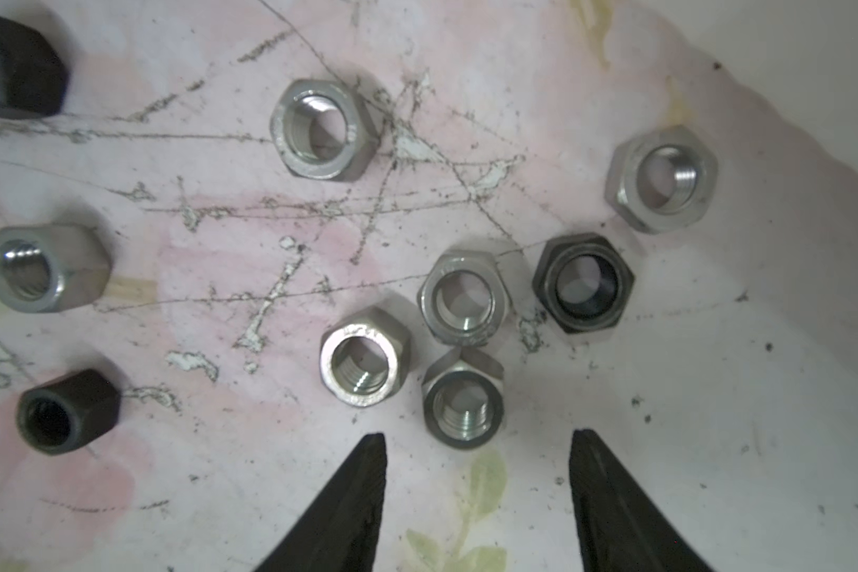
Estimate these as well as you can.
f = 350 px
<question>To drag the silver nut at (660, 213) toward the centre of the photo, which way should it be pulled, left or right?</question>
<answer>left</answer>
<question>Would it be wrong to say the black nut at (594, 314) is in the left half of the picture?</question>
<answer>yes</answer>
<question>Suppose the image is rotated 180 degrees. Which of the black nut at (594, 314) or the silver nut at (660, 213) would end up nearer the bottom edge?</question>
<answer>the silver nut</answer>
